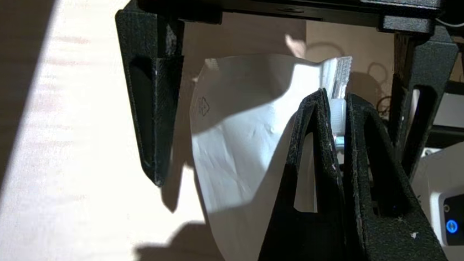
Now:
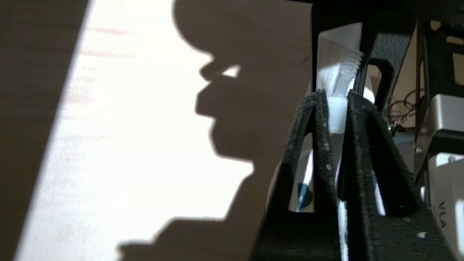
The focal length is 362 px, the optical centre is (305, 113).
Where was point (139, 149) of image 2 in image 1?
[104, 153]
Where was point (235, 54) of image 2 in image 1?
[198, 57]
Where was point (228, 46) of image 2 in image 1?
[192, 50]
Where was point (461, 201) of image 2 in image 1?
[435, 194]
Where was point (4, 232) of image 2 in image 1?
out of view
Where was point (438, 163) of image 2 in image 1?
hidden
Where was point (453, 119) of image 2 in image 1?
hidden
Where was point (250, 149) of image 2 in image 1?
hidden
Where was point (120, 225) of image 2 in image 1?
[85, 227]
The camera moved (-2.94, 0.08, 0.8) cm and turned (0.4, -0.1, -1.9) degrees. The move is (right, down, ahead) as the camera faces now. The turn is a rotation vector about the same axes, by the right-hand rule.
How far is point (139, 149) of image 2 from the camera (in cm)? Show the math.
In image 1: (104, 153)
Lens distortion: small
Corrected for the turn = (104, 153) rotated by (-0.4, 0.1, 1.9) degrees = (103, 149)
Shift in x = 103 − 139 = -36 px
Pixels from centre = 103 − 305 = -202 px
Depth = (focal length × move right − pixels from centre × move ahead) ÷ shift = (362 × (-2.94) − (-202) × 0.8) ÷ (-36) = (-1064.28 − (-161.6)) ÷ (-36) = -902.68 ÷ (-36) = 25.1 cm
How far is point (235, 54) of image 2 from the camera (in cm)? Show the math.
In image 1: (198, 57)
Lens distortion: small
Corrected for the turn = (198, 57) rotated by (-0.4, 0.1, 1.9) degrees = (201, 56)
Shift in x = 201 − 235 = -34 px
Pixels from centre = 201 − 305 = -104 px
Depth = (focal length × move right − pixels from centre × move ahead) ÷ shift = (362 × (-2.94) − (-104) × 0.8) ÷ (-34) = (-1064.28 − (-83.2)) ÷ (-34) = -981.08 ÷ (-34) = 28.9 cm
